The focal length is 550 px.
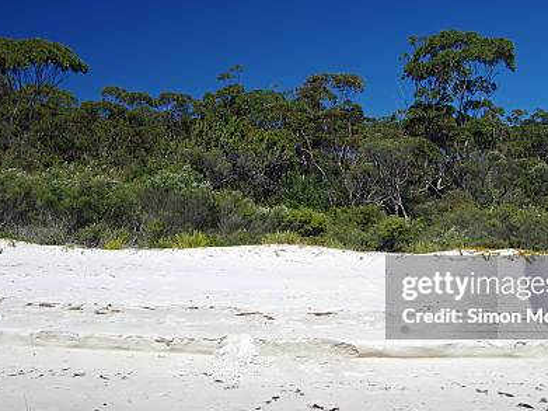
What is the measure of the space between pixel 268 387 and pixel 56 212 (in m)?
11.8

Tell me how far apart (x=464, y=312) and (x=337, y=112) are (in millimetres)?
23513

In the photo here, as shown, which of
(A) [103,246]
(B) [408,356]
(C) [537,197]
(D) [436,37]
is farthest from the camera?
(D) [436,37]

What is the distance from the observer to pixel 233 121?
1155 inches

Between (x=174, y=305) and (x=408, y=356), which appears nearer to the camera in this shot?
(x=408, y=356)

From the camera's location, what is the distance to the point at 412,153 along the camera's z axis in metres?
25.5

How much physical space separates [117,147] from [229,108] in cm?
694

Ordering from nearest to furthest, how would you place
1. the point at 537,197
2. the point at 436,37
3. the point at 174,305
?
the point at 174,305 < the point at 537,197 < the point at 436,37

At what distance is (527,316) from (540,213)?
31.0 ft

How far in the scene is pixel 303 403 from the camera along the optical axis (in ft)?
12.6

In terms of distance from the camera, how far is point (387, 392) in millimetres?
4079

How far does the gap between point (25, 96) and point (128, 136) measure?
6608 millimetres

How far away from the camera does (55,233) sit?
13.4 metres

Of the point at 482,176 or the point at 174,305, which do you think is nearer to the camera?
the point at 174,305

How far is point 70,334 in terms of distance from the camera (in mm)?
5181

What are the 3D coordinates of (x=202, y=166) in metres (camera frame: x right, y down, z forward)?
(-3.40, -1.88, 26.48)

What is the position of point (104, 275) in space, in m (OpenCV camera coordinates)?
(-2.85, 1.18, 9.43)

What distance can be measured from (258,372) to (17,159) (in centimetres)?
2413

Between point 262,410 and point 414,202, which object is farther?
point 414,202

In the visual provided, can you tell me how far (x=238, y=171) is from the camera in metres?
27.3

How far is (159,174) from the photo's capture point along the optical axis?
1632 cm

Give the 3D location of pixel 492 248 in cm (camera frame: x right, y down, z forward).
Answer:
(514, 102, 1257)

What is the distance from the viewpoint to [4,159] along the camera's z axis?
24.4 metres
